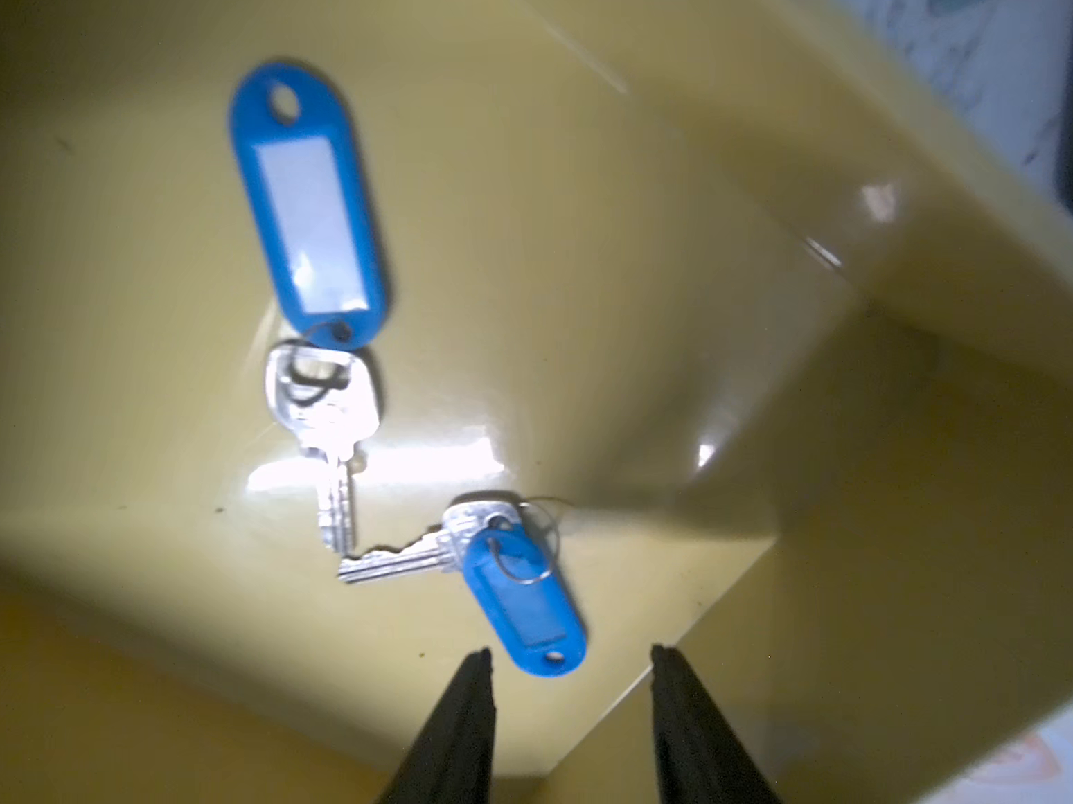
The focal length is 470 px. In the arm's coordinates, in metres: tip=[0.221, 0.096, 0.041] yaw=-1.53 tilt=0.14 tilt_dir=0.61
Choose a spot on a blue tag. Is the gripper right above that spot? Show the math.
Blue tag: at (519, 594)
Spot straight below the gripper: (573, 565)
Gap right in the image ~ -0.013 m
Gap up in the image ~ -0.006 m
Image right, in the arm's axes = (cos(yaw), sin(yaw)) = (cos(-1.53), sin(-1.53)) = (0.041, -0.999)
Image up, in the arm's axes = (-sin(yaw), cos(yaw)) = (0.999, 0.041)
Move = gap right * image right + gap up * image up = -0.013 * (0.041, -0.999) + (-0.006) * (0.999, 0.041) = (-0.007, 0.013) m
New position = tip + move = (0.221, 0.096) + (-0.007, 0.013) = (0.214, 0.109) m
Length of the move = sqrt((-0.007)**2 + 0.013**2) = 0.015 m
Lined up (within 0.02 m)? 0.015 < 0.02, so yes
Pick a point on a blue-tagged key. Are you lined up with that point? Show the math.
Blue-tagged key: at (293, 138)
Spot straight below the gripper: (573, 565)
Gap right in the image ~ -0.052 m
Gap up in the image ~ 0.093 m
Image right, in the arm's axes = (cos(yaw), sin(yaw)) = (cos(-1.53), sin(-1.53)) = (0.041, -0.999)
Image up, in the arm's axes = (-sin(yaw), cos(yaw)) = (0.999, 0.041)
Move = gap right * image right + gap up * image up = -0.052 * (0.041, -0.999) + 0.093 * (0.999, 0.041) = (0.091, 0.056) m
New position = tip + move = (0.221, 0.096) + (0.091, 0.056) = (0.312, 0.152) m
Length of the move = sqrt(0.091**2 + 0.056**2) = 0.107 m
Lined up (within 0.02 m)? 0.107 >= 0.02, so no
